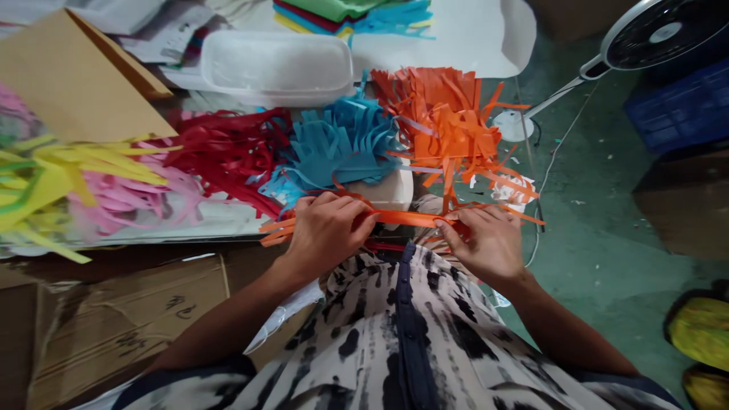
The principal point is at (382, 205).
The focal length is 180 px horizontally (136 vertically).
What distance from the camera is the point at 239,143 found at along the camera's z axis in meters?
0.25

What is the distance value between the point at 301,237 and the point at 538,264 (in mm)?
1534

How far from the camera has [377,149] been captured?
0.28 metres

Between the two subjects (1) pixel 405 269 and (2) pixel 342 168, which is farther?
(1) pixel 405 269

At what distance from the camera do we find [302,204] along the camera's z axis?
0.24 metres

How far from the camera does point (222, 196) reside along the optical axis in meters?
0.27

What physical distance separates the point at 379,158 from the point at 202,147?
0.770 ft

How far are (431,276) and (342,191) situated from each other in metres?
0.34

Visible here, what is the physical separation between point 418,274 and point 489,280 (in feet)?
0.76

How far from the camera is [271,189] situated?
257 millimetres

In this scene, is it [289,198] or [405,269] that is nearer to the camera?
[289,198]

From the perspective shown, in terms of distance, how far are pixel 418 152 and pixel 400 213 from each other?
13.1cm

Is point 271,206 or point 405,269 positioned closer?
point 271,206

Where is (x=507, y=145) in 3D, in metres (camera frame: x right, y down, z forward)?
(0.840, -0.537, 1.202)

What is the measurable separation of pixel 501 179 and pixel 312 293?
90.7cm

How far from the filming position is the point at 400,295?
32.9 cm

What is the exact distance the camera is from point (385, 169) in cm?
28.9

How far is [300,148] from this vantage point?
0.857ft

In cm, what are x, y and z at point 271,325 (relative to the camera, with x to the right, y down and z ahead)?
(-35.4, 49.9, 56.6)

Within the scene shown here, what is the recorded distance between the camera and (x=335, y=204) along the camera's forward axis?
0.760ft

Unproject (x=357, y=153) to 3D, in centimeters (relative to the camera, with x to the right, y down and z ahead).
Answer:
(-4.0, -10.7, 27.8)
